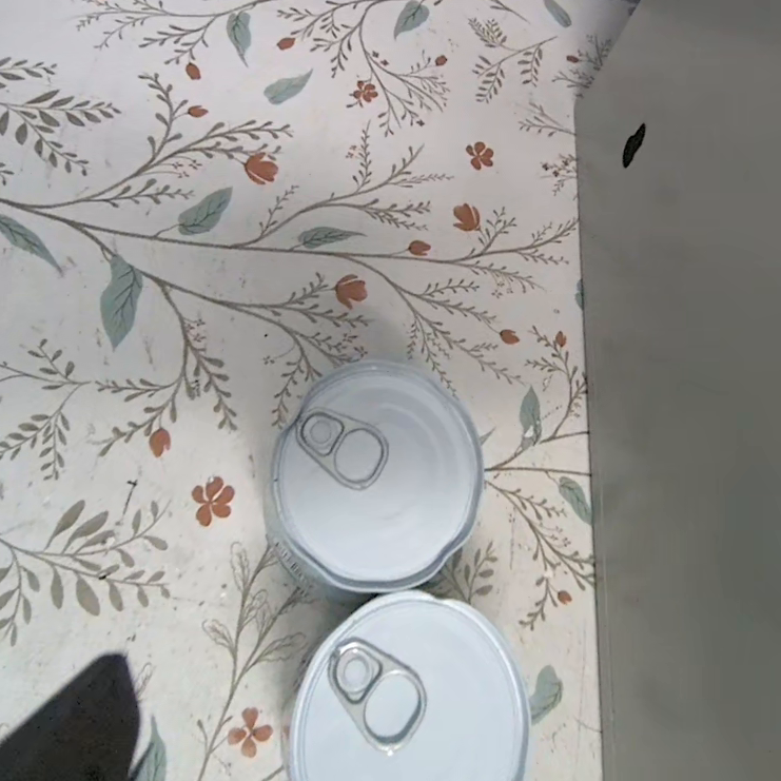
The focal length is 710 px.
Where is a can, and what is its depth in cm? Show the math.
Pixel: (410, 736)
Edges: (293, 712), (525, 770)
Span in the image = √((525 − 293)² + (770 − 712)²) = 239 px
Real span ≈ 7.4 cm
Distance = focal length × real span / span in the image = 710 × 7.4 / 239 = 22.0 cm
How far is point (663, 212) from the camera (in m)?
0.302
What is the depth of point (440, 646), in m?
0.231
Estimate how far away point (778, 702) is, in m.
0.199
